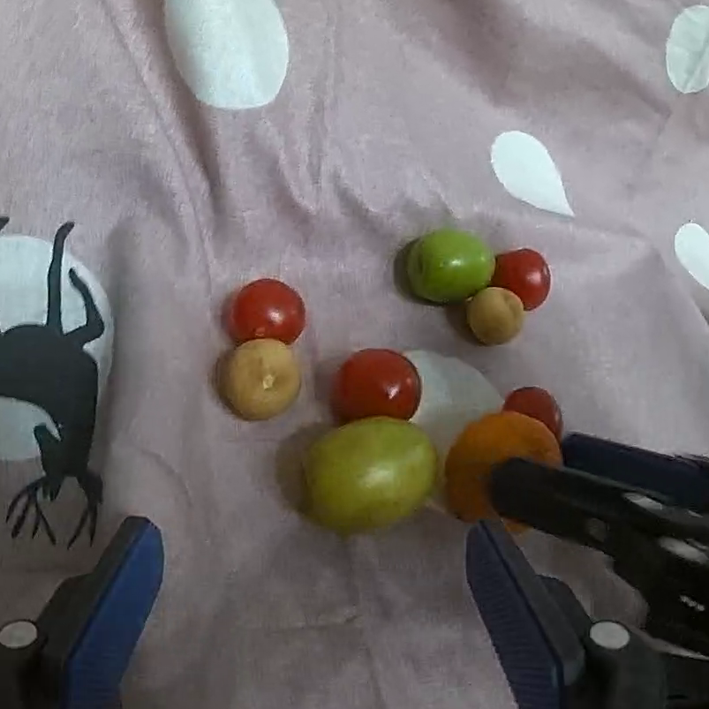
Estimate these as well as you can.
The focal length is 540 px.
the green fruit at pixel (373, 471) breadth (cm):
4
